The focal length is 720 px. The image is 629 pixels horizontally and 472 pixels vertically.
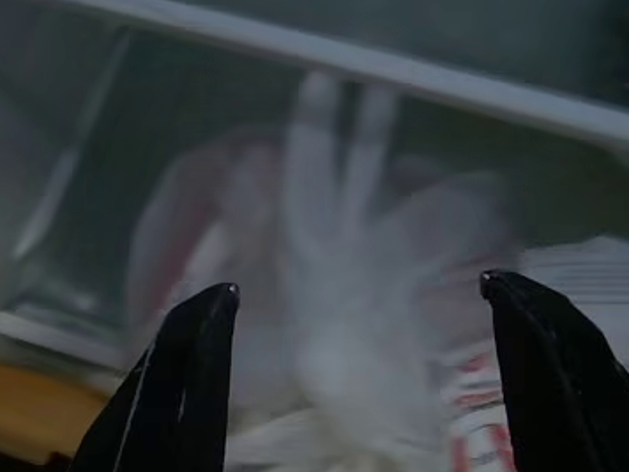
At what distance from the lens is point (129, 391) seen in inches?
3.33

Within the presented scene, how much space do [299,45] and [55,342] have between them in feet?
0.924

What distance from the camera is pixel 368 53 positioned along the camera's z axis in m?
0.242

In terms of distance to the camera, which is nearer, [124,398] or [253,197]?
[124,398]

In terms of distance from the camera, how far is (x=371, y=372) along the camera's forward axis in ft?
0.820

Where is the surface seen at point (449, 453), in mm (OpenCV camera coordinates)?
(46, 74, 254)

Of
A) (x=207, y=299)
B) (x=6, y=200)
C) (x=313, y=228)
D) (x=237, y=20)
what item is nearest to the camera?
(x=207, y=299)

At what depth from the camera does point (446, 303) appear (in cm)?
30.0

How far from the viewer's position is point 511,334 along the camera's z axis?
10.3 cm

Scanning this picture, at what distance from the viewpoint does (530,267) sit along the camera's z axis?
0.313m

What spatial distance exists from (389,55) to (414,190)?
0.071 metres

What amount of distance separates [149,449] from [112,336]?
1.256 feet

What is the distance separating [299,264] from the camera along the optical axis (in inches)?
10.89

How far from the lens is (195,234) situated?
0.364m

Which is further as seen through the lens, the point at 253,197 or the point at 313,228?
the point at 253,197

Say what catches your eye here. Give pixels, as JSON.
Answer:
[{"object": "bagged groceries", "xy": [440, 329]}]

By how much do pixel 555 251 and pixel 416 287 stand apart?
0.074 m

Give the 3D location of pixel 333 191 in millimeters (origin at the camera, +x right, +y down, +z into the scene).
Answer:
(7, -18, 289)
